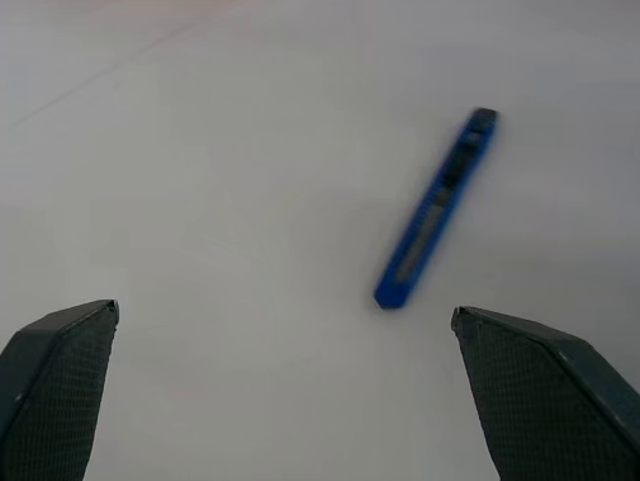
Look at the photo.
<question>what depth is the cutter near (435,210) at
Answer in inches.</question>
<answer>The depth is 9.0 in.</answer>
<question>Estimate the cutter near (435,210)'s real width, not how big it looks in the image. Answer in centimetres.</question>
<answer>1.5 cm or so.</answer>
